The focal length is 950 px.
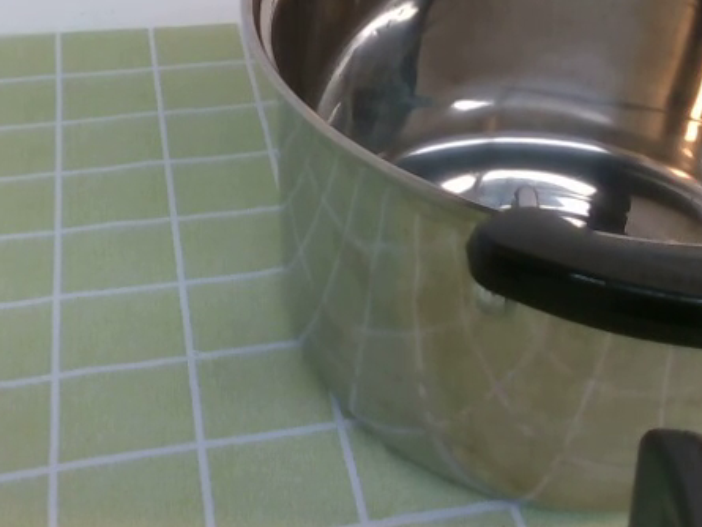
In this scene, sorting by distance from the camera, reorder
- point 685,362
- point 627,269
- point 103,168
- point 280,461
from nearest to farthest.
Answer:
1. point 627,269
2. point 685,362
3. point 280,461
4. point 103,168

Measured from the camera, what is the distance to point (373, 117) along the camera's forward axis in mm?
410

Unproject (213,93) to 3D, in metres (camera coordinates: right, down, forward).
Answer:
(-0.076, -0.094, 0.523)

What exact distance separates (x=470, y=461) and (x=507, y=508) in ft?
0.083

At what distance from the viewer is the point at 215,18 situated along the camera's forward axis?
576 millimetres

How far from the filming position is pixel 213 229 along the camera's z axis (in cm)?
43.4

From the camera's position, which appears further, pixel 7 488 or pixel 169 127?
pixel 169 127

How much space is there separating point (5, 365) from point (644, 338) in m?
0.257

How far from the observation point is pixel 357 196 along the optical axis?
26.5 cm

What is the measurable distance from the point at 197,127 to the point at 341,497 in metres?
0.242

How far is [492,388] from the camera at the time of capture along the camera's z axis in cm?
28.2

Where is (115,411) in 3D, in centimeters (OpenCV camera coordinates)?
(-8.7, 5.4, 35.1)

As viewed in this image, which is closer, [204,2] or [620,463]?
[620,463]

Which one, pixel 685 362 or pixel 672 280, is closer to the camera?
pixel 672 280

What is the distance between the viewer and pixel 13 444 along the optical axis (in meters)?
0.338

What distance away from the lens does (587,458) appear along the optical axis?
11.57 inches

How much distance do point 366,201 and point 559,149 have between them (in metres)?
0.217

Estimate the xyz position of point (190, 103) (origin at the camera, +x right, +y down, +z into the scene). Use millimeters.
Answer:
(-87, -87, 515)

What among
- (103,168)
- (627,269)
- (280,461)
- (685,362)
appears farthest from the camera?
(103,168)

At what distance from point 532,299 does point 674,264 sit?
1.21 inches

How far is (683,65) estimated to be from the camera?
41.6 cm

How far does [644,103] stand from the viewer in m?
0.434

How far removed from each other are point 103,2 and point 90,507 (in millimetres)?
338
